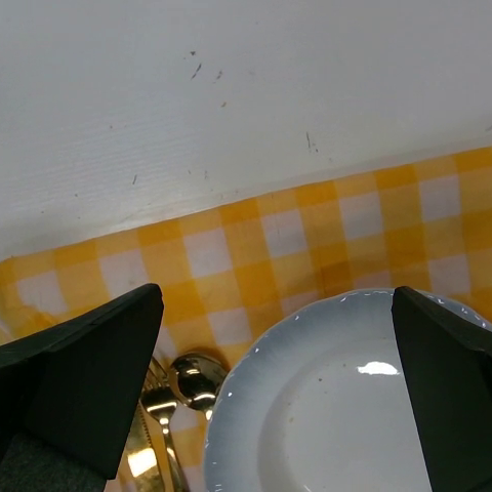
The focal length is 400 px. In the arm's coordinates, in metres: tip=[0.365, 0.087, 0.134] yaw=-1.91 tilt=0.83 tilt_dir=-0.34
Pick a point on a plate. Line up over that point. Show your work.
Plate: pixel (313, 417)
Spot straight below the gripper: (283, 268)
Offset right in the image ≈ 0.019 m
Offset up in the image ≈ -0.099 m
Image right, in the arm's axes = (cos(yaw), sin(yaw)) = (cos(-1.91), sin(-1.91)) = (-0.333, -0.943)
Image up, in the arm's axes = (-sin(yaw), cos(yaw)) = (0.943, -0.333)
Move = offset right × image right + offset up × image up = 0.019 × (-0.333, -0.943) + (-0.099) × (0.943, -0.333) = (-0.100, 0.015) m
Goal = tip + move = (0.365, 0.087) + (-0.100, 0.015) = (0.265, 0.102) m
Length of the move = √((-0.100)² + 0.015²) = 0.101 m
Already lined up (within 0.02 m)? 0.101 ≥ 0.02, so no
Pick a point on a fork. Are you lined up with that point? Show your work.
Fork: pixel (160, 402)
Spot straight below the gripper: (283, 268)
Offset right in the image ≈ -0.080 m
Offset up in the image ≈ -0.089 m
Image right, in the arm's axes = (cos(yaw), sin(yaw)) = (cos(-1.91), sin(-1.91)) = (-0.333, -0.943)
Image up, in the arm's axes = (-sin(yaw), cos(yaw)) = (0.943, -0.333)
Move = offset right × image right + offset up × image up = -0.080 × (-0.333, -0.943) + (-0.089) × (0.943, -0.333) = (-0.057, 0.105) m
Goal = tip + move = (0.365, 0.087) + (-0.057, 0.105) = (0.308, 0.192) m
Length of the move = √((-0.057)² + 0.105²) = 0.119 m
Lined up (within 0.02 m)? 0.119 ≥ 0.02, so no
